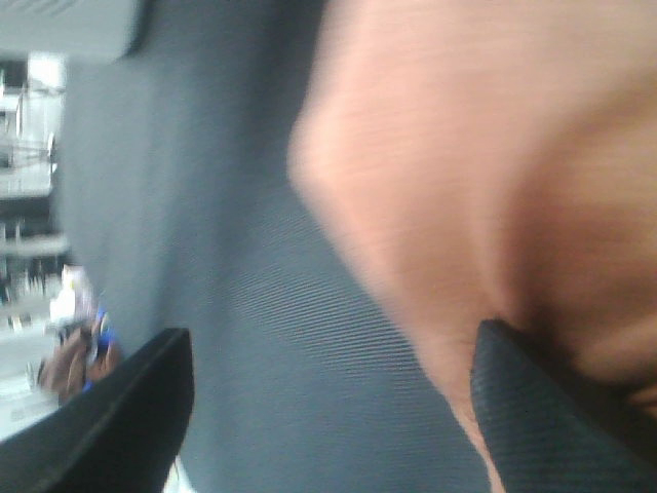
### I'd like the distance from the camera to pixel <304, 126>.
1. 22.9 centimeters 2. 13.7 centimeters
1.

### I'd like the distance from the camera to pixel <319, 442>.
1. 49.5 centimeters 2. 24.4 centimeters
2.

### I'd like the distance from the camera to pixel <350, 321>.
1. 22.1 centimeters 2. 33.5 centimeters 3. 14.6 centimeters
1.

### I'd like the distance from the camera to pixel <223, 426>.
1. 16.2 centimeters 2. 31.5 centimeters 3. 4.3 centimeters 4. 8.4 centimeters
2.

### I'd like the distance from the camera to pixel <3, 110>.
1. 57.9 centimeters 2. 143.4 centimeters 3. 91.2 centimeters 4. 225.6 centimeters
4.

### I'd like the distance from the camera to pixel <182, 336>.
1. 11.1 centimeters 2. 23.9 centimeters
1.

